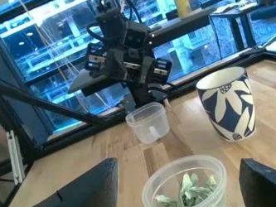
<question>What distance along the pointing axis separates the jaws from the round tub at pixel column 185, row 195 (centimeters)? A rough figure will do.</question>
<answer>18 cm</answer>
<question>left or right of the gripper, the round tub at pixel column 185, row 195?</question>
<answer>Right</answer>
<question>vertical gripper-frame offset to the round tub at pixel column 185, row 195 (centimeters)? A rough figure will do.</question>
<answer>Down 14 cm</answer>
